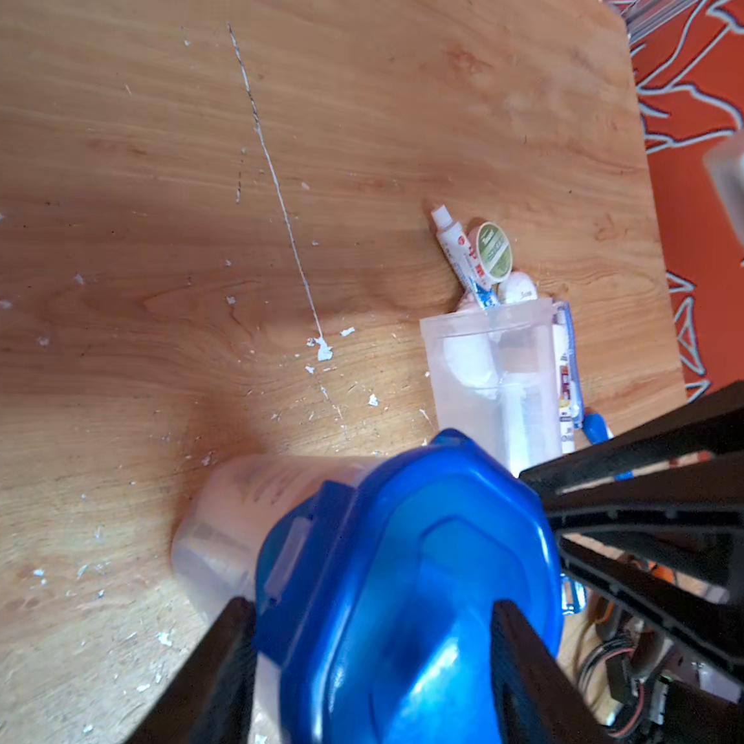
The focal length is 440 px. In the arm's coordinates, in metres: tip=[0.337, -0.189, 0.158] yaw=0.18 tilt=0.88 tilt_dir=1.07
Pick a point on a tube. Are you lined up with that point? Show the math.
Tube: at (456, 253)
Spot straight below the gripper: (382, 621)
Offset right in the picture: about 0.160 m
Offset up in the picture: about 0.167 m
Picture right, in the arm's axes = (cos(yaw), sin(yaw)) = (cos(0.18), sin(0.18)) = (0.984, 0.179)
Picture up, in the arm's axes = (-sin(yaw), cos(yaw)) = (-0.179, 0.984)
Move = offset right * picture right + offset up * picture up = 0.160 * (0.984, 0.179) + 0.167 * (-0.179, 0.984) = (0.128, 0.193) m
Goal = tip + move = (0.337, -0.189) + (0.128, 0.193) = (0.465, 0.004) m
Length of the move = sqrt(0.128^2 + 0.193^2) = 0.232 m
Lined up (within 0.02 m)? 0.232 >= 0.02, so no
